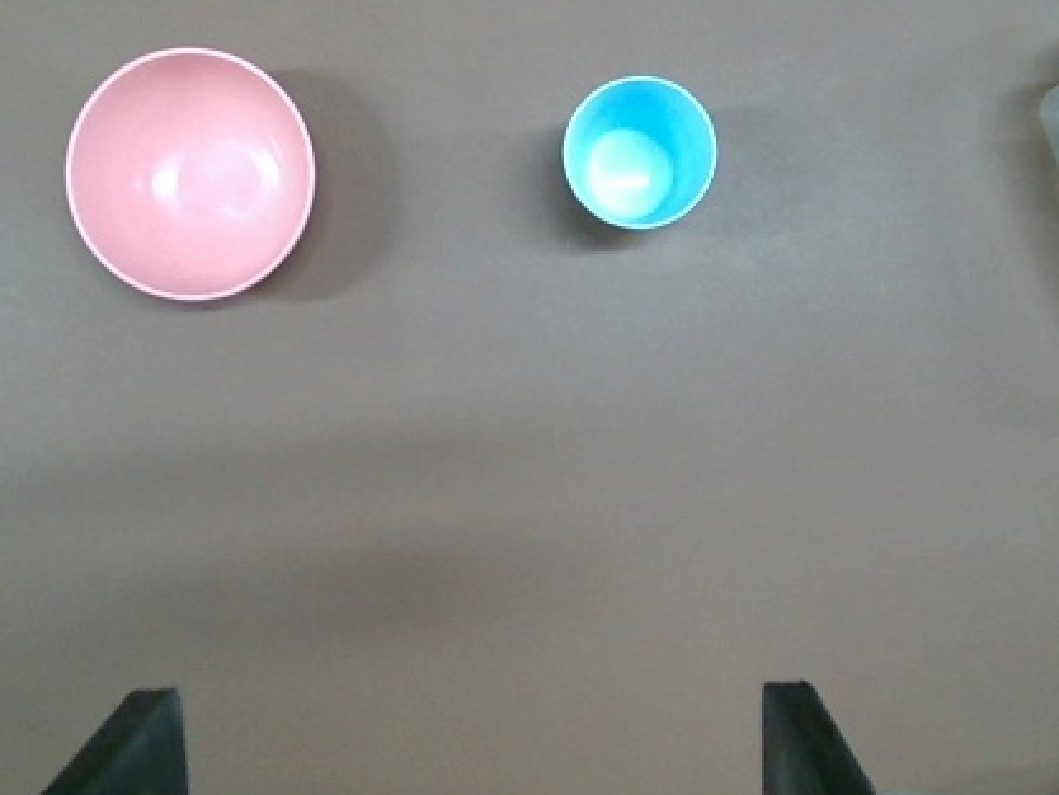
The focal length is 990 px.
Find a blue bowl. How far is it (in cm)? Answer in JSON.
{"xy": [641, 143], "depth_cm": 56.4}
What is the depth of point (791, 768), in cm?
13.2
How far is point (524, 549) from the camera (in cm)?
58.1
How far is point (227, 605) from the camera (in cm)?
58.4
